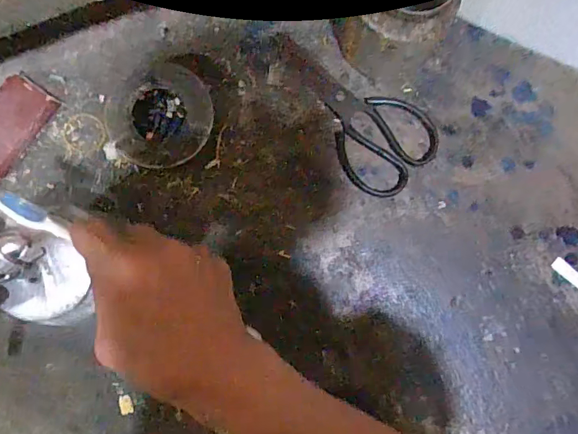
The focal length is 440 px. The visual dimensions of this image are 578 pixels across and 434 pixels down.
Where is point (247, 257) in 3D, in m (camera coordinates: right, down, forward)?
(-0.044, 0.043, 0.463)

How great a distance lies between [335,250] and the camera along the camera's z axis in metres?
0.466

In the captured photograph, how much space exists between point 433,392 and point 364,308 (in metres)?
0.112

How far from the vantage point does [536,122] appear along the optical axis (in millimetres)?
478

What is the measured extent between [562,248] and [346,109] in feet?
0.907

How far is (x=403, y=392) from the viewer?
1.484ft

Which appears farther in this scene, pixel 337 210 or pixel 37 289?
pixel 337 210

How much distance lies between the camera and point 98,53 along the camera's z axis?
1.579ft

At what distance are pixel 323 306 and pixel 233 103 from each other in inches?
9.41

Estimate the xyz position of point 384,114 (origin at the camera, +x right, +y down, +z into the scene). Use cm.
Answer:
(10.5, -11.2, 47.7)

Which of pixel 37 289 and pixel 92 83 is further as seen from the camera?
pixel 92 83

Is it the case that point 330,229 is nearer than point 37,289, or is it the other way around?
point 37,289

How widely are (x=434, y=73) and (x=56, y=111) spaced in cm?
41.6

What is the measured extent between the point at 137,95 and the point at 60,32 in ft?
0.445

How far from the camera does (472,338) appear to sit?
46.1 cm

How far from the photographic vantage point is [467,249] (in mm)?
468

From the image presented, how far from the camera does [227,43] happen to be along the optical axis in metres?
0.482

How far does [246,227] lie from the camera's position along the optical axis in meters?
0.466

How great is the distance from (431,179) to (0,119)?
45.7 cm

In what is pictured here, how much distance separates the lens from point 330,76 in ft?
1.569

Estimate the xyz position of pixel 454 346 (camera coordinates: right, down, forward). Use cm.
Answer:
(17.5, 13.7, 45.9)
